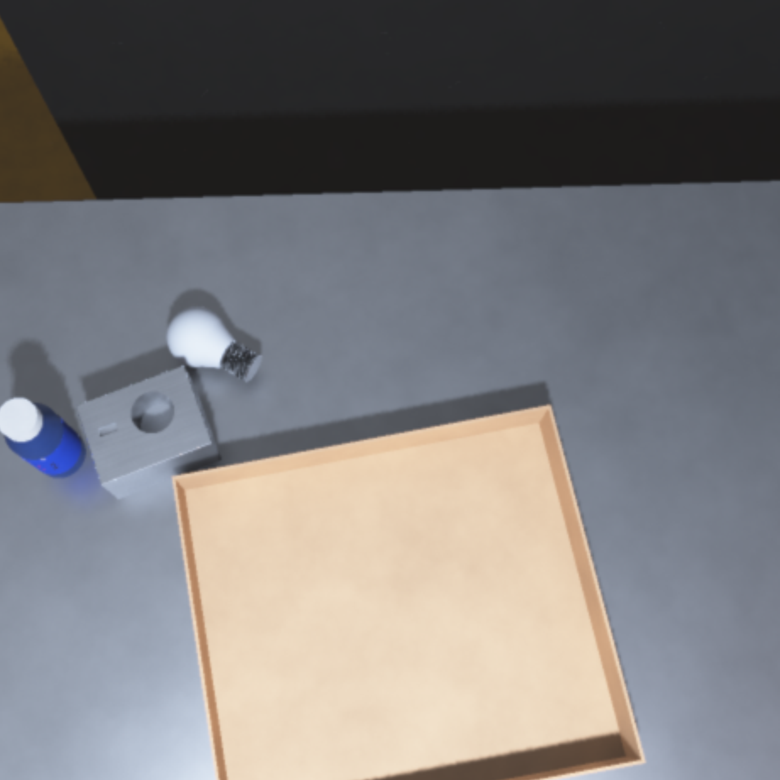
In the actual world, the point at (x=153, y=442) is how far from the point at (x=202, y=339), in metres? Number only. 0.096
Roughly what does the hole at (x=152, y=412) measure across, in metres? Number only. 0.035
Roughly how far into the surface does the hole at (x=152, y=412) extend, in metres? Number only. 0.035
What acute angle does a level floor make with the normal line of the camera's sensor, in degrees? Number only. 72
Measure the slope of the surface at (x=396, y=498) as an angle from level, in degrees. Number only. 0
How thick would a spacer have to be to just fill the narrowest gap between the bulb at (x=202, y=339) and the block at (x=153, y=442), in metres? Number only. 0.010
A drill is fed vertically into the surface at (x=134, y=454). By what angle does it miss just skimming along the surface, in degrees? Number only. 90
